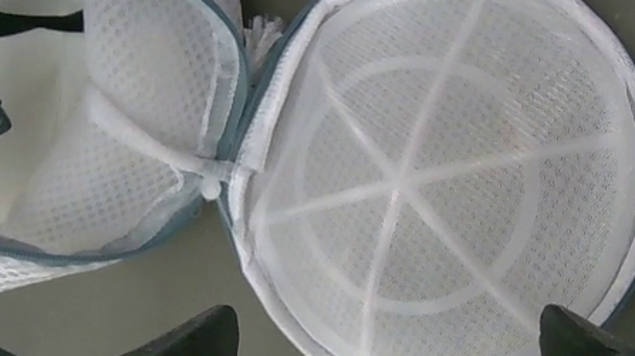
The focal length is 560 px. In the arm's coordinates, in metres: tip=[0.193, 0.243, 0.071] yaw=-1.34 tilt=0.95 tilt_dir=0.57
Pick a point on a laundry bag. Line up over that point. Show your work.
Laundry bag: pixel (432, 163)
Going straight down, the gripper lands at: (448, 301)
Gap right in the image ≈ -0.006 m
Gap up in the image ≈ 0.049 m
Image right, in the arm's axes = (cos(yaw), sin(yaw)) = (cos(-1.34), sin(-1.34)) = (0.229, -0.973)
Image up, in the arm's axes = (-sin(yaw), cos(yaw)) = (0.973, 0.229)
Move = gap right * image right + gap up * image up = -0.006 * (0.229, -0.973) + 0.049 * (0.973, 0.229) = (0.046, 0.017) m
Goal = tip + move = (0.193, 0.243) + (0.046, 0.017) = (0.239, 0.260) m
Distance to move = sqrt(0.046^2 + 0.017^2) = 0.049 m
Lined up before moving (within 0.02 m)? 0.049 >= 0.02, so no
